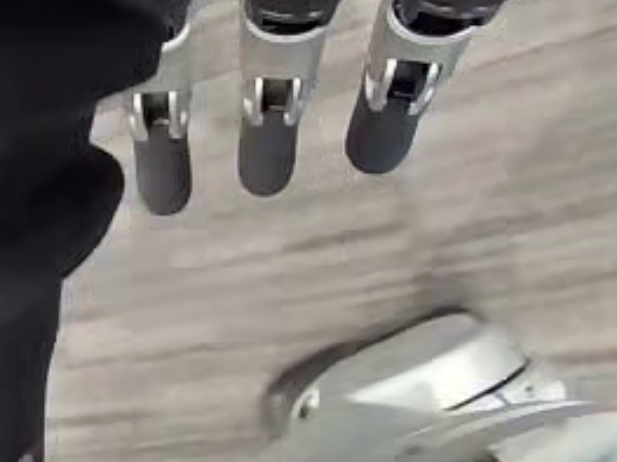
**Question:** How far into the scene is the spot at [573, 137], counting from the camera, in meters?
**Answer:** It's 0.589m away.

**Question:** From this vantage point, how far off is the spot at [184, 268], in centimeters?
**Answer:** The spot at [184, 268] sits about 68.3cm away.

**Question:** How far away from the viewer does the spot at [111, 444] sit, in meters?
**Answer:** The camera is 0.705m from the spot at [111, 444].

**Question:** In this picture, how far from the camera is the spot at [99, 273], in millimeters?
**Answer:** The depth is 713mm.

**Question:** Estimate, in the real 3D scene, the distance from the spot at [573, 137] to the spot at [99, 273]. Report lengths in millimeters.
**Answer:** 448mm

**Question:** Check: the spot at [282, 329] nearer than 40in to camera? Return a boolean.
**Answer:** True

